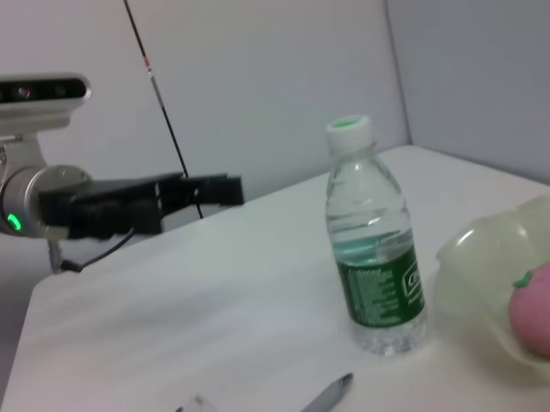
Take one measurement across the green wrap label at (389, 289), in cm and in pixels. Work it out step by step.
Actual size ~ 5.5 cm
Opposite edges: (346, 298), (420, 283)
Size in pixels = sqrt((420 - 346)**2 + (298 - 283)**2) = 76 px
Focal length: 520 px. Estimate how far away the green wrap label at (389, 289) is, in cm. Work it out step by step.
Distance = focal length * actual size / size in pixels = 520 * 5.5 / 76 = 37.6 cm
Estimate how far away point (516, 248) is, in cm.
43.8
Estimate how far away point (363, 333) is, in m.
0.40
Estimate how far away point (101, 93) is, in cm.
71.6
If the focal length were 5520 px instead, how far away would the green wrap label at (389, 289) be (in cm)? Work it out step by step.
Distance = focal length * actual size / size in pixels = 5520 * 5.5 / 76 = 399.5 cm
